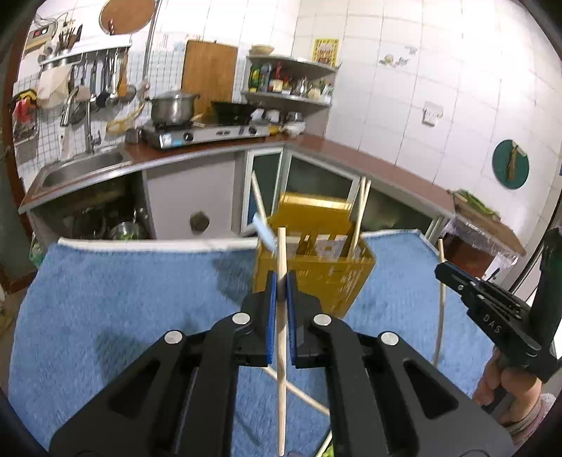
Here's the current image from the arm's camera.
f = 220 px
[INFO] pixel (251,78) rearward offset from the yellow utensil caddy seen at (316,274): 1.20 meters
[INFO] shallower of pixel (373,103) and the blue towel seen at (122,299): The blue towel seen at (122,299)
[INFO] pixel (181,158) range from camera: 0.86 meters
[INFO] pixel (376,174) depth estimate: 1.06 meters
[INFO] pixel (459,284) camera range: 0.15 meters
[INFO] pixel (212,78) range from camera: 1.25 meters
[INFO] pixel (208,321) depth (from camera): 0.28 meters
